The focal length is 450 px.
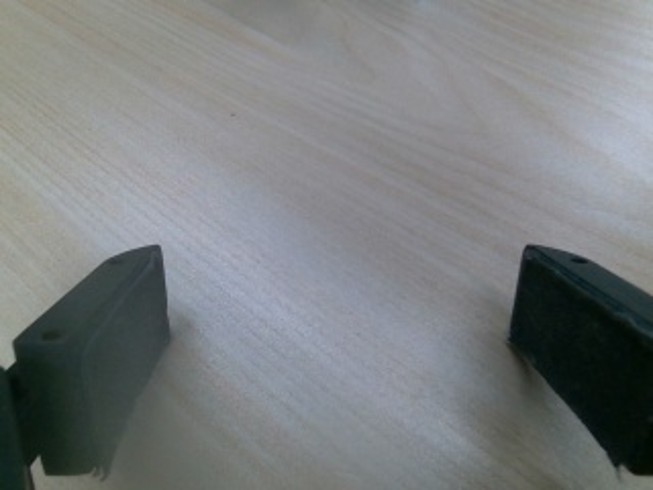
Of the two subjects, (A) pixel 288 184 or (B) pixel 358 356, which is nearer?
(B) pixel 358 356

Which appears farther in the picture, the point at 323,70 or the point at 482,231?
the point at 323,70

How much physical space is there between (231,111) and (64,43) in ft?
0.226

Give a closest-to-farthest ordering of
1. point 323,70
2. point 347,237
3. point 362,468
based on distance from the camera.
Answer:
point 362,468, point 347,237, point 323,70

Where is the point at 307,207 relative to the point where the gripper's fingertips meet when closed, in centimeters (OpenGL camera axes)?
(-0.8, 1.7, -0.7)

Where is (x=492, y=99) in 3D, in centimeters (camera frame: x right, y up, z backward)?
(5.2, 4.6, -14.2)

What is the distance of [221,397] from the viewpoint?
0.312ft

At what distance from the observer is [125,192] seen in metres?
0.119

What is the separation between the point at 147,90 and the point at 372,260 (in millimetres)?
90

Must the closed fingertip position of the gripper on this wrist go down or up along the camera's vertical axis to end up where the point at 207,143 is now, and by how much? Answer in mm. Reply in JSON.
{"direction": "up", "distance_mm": 36}

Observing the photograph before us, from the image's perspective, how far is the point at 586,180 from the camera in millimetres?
128

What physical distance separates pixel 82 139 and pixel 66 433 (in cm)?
9.6

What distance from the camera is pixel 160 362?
0.320ft

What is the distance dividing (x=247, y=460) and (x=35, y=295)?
0.065m

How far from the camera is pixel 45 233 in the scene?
0.366ft

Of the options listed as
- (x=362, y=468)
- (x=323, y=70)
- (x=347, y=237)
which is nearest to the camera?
(x=362, y=468)

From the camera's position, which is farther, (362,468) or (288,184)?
(288,184)

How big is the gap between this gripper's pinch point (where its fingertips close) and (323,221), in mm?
14

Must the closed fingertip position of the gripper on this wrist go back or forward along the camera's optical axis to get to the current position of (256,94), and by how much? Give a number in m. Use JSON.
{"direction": "forward", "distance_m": 0.026}

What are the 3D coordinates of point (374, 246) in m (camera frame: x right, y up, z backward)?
(0.012, 0.000, -0.115)

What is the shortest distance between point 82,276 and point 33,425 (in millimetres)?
55

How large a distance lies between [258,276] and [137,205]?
0.130 feet

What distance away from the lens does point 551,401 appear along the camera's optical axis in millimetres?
99

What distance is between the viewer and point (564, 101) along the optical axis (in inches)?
5.60

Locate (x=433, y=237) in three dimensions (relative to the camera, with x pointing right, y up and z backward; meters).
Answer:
(0.028, 0.002, -0.117)

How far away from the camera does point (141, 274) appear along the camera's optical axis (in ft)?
0.255

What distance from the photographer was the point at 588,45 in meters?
0.156
